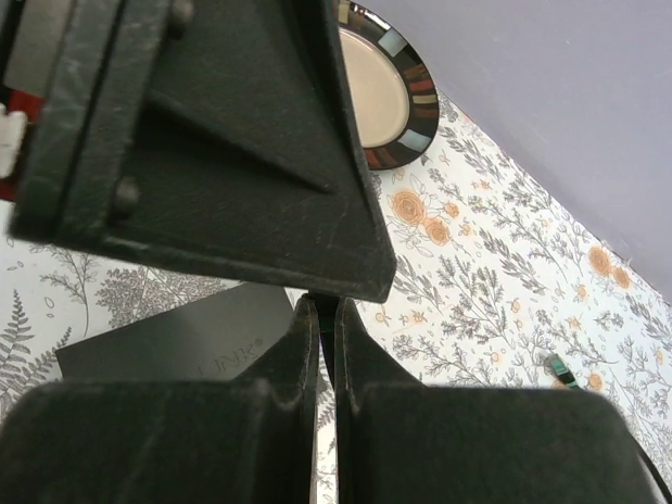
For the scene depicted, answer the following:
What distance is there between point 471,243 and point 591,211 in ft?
0.702

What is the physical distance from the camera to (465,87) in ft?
1.758

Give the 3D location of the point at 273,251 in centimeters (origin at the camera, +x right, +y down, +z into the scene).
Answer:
(-1.3, 0.0, 9.0)

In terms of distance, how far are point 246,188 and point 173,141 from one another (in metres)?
0.016

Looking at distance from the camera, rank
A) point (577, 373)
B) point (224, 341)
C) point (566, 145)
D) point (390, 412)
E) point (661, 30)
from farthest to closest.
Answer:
point (566, 145) → point (577, 373) → point (661, 30) → point (224, 341) → point (390, 412)

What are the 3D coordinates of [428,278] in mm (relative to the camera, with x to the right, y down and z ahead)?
(93, 27, 431)

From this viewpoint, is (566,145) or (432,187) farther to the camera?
(566,145)

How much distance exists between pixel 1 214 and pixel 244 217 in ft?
1.007

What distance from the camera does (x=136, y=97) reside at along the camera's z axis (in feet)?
0.189

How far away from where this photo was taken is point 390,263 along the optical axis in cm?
11.5

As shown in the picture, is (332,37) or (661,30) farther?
(661,30)

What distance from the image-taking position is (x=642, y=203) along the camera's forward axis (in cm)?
51.8

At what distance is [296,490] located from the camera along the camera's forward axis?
63 millimetres

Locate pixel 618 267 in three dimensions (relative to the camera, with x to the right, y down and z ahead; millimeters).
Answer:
(377, 21, 566)

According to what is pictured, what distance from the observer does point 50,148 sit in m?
0.053

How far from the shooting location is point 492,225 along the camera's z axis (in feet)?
1.623

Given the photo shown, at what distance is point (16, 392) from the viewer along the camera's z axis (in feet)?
0.881

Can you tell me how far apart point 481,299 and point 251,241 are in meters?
0.405

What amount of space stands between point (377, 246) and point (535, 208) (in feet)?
1.619

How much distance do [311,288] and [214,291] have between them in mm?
261

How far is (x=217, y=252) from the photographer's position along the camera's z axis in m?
0.078

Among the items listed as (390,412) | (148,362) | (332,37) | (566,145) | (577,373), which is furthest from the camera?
(566,145)

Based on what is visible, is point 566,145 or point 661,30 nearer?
point 661,30
